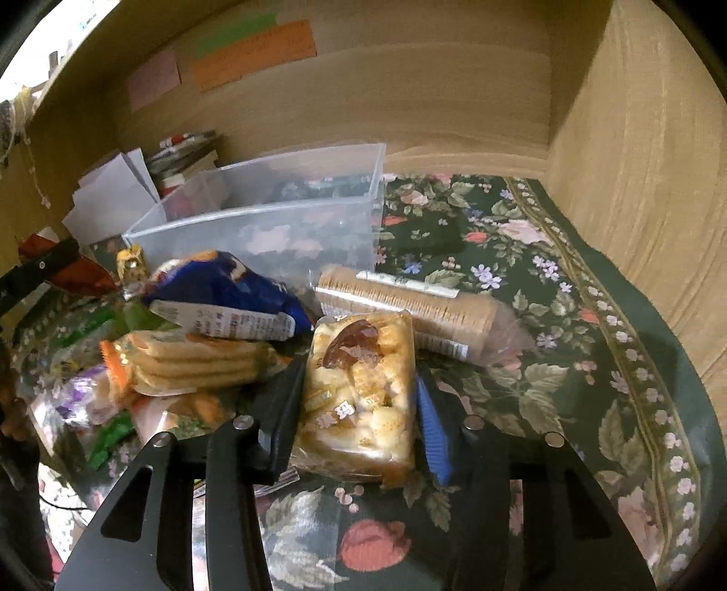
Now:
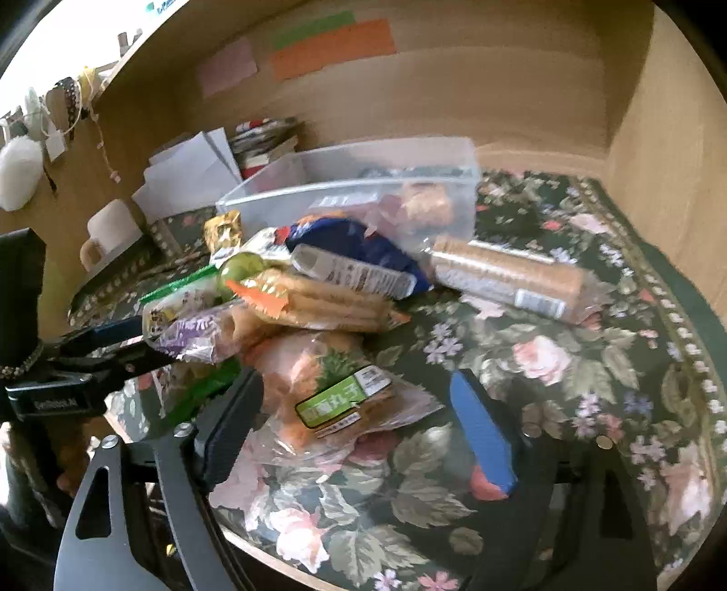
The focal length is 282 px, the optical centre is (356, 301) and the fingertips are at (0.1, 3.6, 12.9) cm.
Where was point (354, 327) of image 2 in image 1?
[221, 383]
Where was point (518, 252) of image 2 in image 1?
[415, 284]
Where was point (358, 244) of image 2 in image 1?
[223, 289]
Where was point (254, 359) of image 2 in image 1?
[135, 416]
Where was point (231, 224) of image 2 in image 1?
[136, 258]
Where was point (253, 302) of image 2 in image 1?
[113, 370]
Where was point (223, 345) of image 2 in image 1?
[102, 408]
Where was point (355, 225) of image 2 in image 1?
[222, 267]
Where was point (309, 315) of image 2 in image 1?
[165, 381]
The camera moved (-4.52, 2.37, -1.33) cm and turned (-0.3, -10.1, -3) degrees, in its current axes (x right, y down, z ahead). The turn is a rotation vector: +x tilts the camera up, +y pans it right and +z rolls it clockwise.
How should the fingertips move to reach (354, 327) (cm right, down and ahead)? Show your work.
Match in image 1: (221, 383)
Lens distortion: too large to triangulate
Depth: about 14.5 cm
Right of the camera = (x - centre x) * depth / focal length = (354 - 356) * 14.5 / 282 = -0.1 cm
Down from the camera = (y - centre y) * depth / focal length = (327 - 301) * 14.5 / 282 = 1.3 cm
Offset = (right, down, depth) - fingertips = (-0.1, 1.3, 14.5) - (0.1, 3.6, 12.9) = (-0.2, -2.3, 1.6) cm
Would the fingertips close on that exact spot? no
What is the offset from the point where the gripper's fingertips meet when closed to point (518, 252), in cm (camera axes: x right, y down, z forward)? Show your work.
Match in image 1: (415, 284)
Lens distortion: too large to triangulate
Depth: about 15.3 cm
Right of the camera: about 10.2 cm
Down from the camera: about -3.1 cm
Offset = (right, down, depth) - fingertips = (10.2, -3.1, 15.3) - (0.1, 3.6, 12.9) = (10.1, -6.7, 2.4) cm
Would the fingertips close on that exact spot? no
